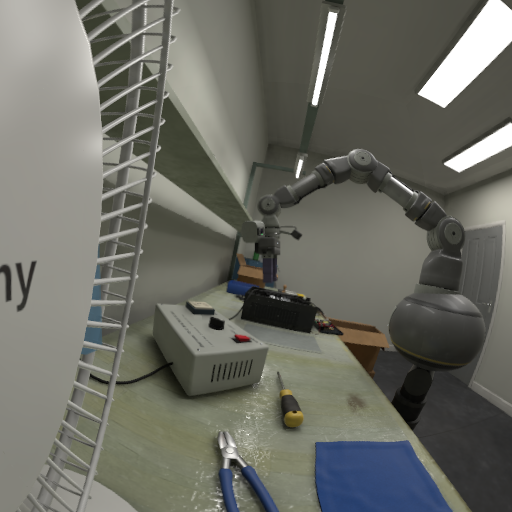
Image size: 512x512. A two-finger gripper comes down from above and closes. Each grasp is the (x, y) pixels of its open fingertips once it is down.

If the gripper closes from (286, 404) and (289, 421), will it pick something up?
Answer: No

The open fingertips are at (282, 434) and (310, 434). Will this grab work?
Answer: No

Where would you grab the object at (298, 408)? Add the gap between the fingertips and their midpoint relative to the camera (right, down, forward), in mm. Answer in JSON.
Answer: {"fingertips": [[269, 412], [305, 412]], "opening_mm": 72, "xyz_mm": [58, 284, 331]}

